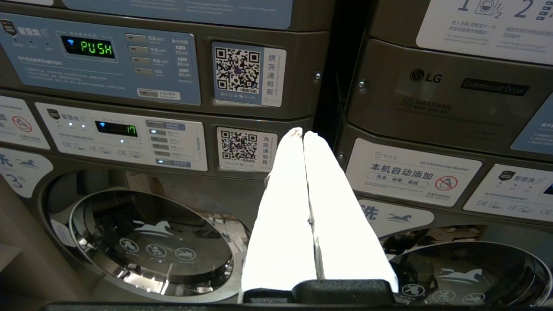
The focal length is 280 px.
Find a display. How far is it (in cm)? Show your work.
Position in the image: (79, 46)
Edges: (63, 44), (113, 49)
Size in the image = sqrt((113 - 63)^2 + (49 - 44)^2) = 50 px
Real size ≈ 6.9 cm
Distance = focal length * real size / size in the image = 280 * 6.9 / 50 = 38.6 cm
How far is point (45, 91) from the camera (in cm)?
44.0
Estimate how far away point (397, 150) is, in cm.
44.3
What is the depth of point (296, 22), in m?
0.35
